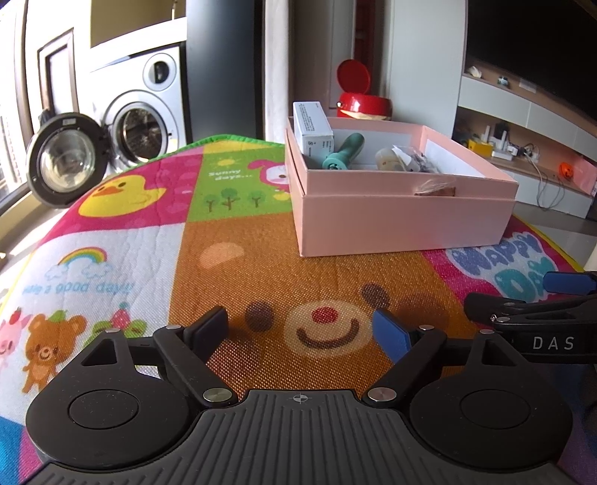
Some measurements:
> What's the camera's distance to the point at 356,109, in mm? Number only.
1059
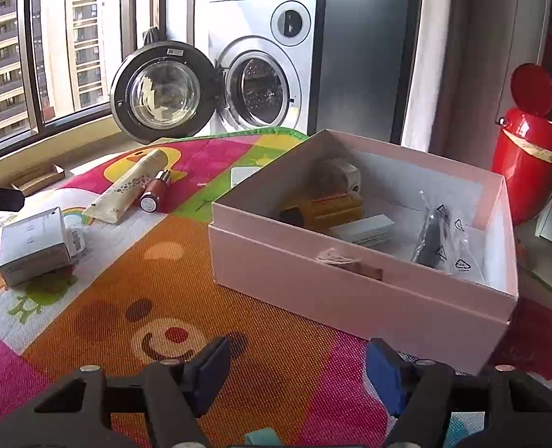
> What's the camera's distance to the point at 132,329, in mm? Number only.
228
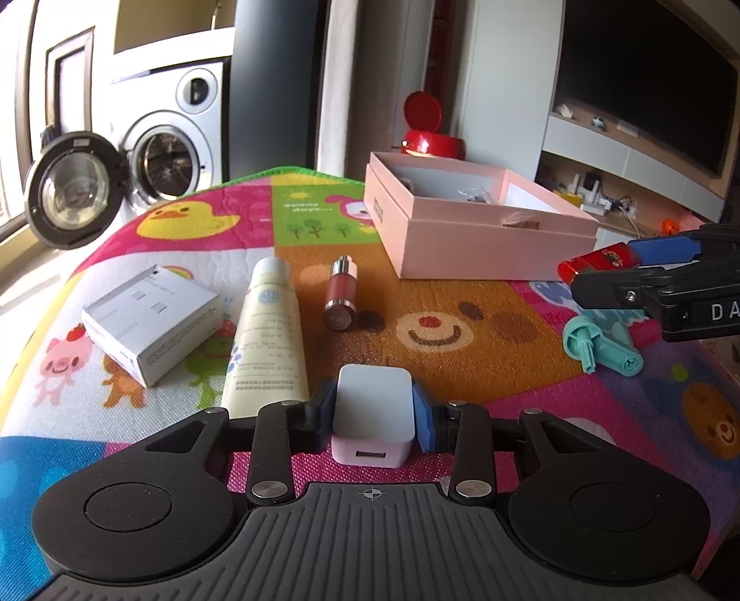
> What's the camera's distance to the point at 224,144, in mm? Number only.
1130
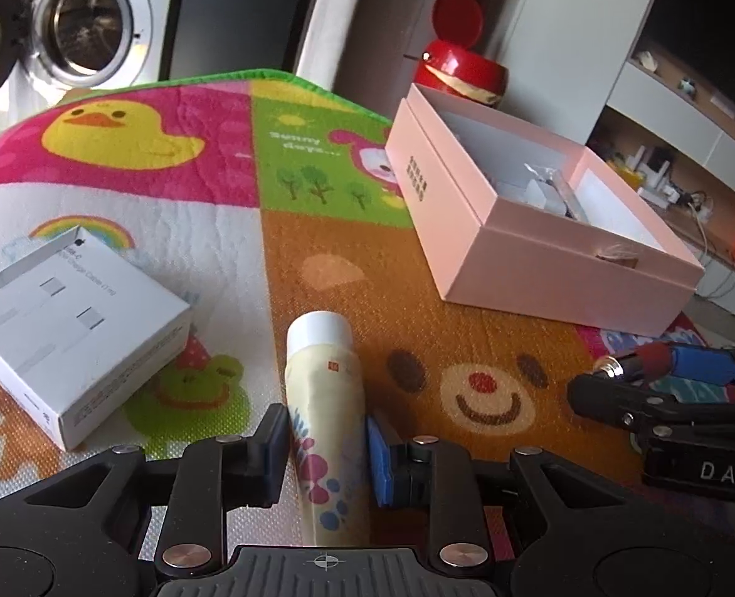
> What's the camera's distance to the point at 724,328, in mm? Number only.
1831
